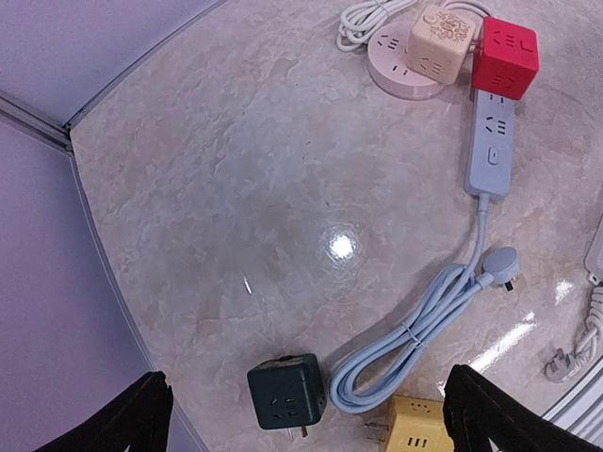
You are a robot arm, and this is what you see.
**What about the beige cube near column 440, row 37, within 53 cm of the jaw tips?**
Yes.

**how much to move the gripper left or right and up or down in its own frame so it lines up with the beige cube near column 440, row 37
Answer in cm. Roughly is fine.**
Right 13 cm and up 13 cm.

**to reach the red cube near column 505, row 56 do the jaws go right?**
Yes.

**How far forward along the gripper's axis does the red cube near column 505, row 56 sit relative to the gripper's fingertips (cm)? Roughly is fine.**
23 cm.

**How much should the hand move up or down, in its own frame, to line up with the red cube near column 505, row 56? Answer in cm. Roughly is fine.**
Up 12 cm.

